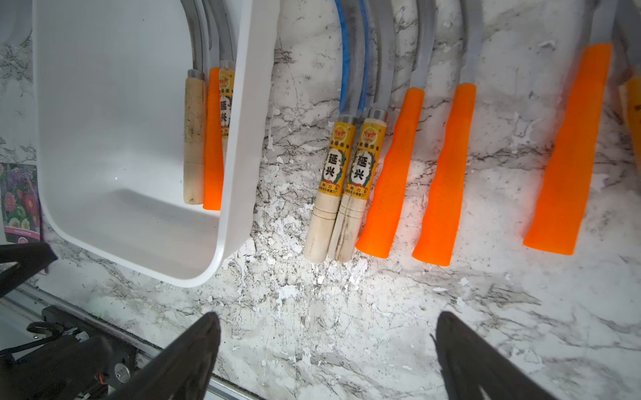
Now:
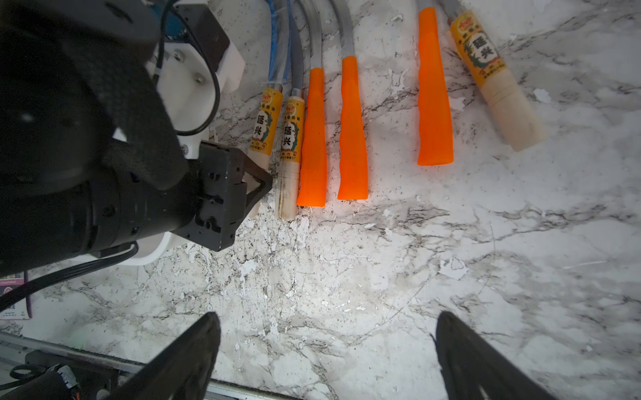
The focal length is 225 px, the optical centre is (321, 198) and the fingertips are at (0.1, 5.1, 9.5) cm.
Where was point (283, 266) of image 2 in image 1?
[327, 302]
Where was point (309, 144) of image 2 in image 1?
[386, 183]
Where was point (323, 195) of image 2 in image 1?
[391, 243]
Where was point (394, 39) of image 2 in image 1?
[535, 73]
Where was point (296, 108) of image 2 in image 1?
[378, 136]
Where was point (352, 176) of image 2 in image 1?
[437, 239]
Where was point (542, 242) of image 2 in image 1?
out of view
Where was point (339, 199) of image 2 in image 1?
[412, 256]
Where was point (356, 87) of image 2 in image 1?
[467, 129]
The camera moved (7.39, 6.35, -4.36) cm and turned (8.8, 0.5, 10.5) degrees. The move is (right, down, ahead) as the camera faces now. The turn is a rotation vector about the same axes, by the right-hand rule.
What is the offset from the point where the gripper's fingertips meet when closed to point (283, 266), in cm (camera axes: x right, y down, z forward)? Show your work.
Match in image 1: (327, 302)
Lens distortion: small
Corrected for the turn = (327, 302) rotated by (-8.8, -0.5, -10.5) degrees = (349, 344)
Disparity in y = 344 - 266 = 78 px
Pixels from centre = 344 - 198 = 146 px
Depth = (focal length * move down - pixels from centre * move ahead) / disparity = (225 * 6.35 - 146 * (-4.36)) / 78 = (1428.75 - (-636.56)) / 78 = 2065.31 / 78 = 26.5 cm
Right of the camera: about -4.6 cm
Down from the camera: about 7.5 cm
From the fingertips = (right, down, depth) - fingertips = (-4.6, 7.5, 26.5) - (0.1, 5.1, 9.5) = (-4.7, 2.4, 17.0) cm
Between the fingers? no
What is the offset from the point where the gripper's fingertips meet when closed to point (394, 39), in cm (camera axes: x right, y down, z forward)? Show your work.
Match in image 1: (535, 73)
Lens distortion: small
Corrected for the turn = (535, 73) rotated by (-8.8, -0.5, -10.5) degrees = (494, 83)
Disparity in x = 494 - 394 = 100 px
Pixels from centre = 494 - 321 = 173 px
Depth = (focal length * move right - pixels from centre * move ahead) / disparity = (225 * 7.39 - 173 * (-4.36)) / 100 = (1662.75 - (-754.28)) / 100 = 2417.03 / 100 = 24.2 cm
Right of the camera: about 7.8 cm
Down from the camera: about -16.1 cm
From the fingertips = (right, down, depth) - fingertips = (7.8, -16.1, 24.2) - (0.1, 5.1, 9.5) = (7.7, -21.2, 14.7) cm
Between the fingers? no
